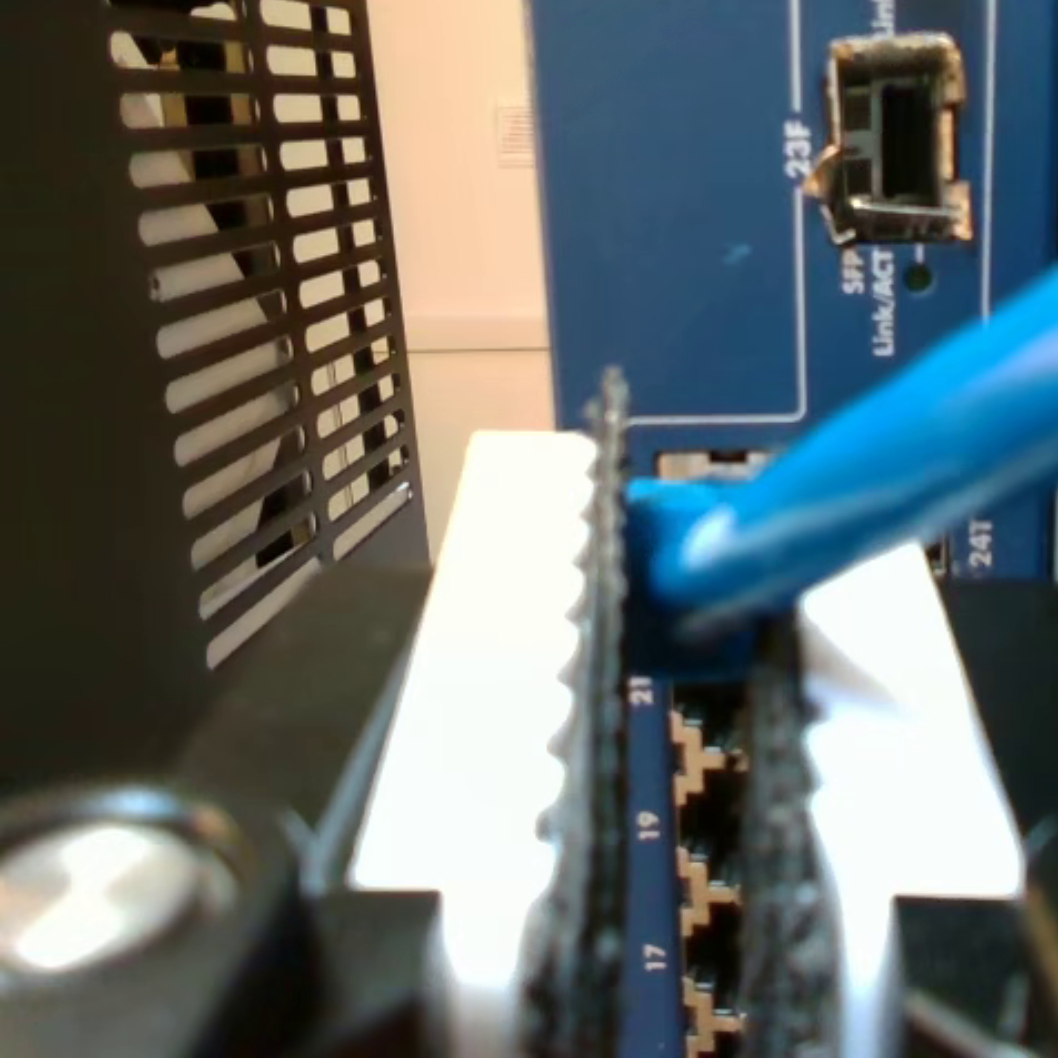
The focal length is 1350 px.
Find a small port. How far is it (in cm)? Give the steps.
Position in the image: (885, 185)
Endpoints: (882, 39), (891, 242)
Size in the image = sqrt((891 - 882)^2 + (242 - 39)^2) = 203 px
Physical size ≈ 1.6 cm
Depth = focal length * physical size / size in the image = 1350 * 1.6 / 203 = 10.6 cm
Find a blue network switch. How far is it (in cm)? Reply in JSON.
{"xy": [699, 274], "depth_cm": 11.7}
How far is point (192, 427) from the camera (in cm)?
36.2
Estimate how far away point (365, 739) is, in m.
0.075
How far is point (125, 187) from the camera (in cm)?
33.1
